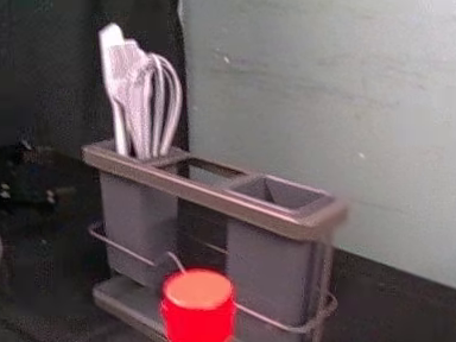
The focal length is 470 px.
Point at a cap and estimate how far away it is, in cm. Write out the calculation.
Location: (200, 297)
Endpoints: (160, 309), (234, 309)
Span in the image = 234 - 160 = 74 px
Real span: about 3.0 cm
Distance from the camera = focal length * real span / span in the image = 470 * 3.0 / 74 = 19.1 cm
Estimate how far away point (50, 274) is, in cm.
52.0
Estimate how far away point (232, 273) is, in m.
0.352
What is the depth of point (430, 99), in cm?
76.4
